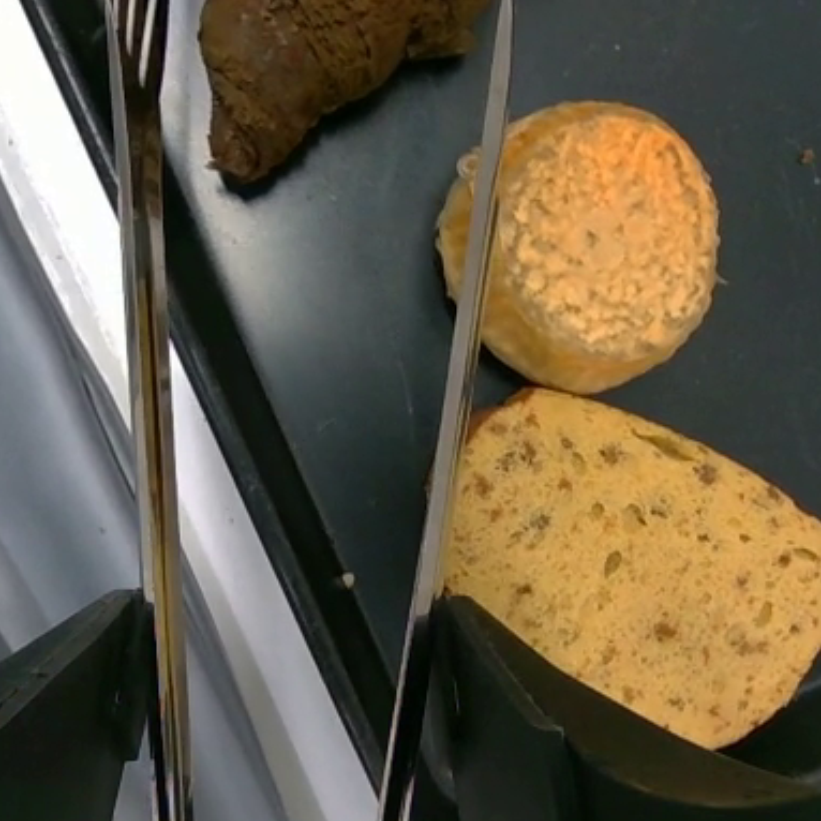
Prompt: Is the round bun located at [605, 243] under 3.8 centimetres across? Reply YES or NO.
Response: NO.

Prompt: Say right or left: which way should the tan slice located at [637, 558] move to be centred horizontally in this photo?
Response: Left.

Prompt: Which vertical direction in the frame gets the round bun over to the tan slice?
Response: Down.

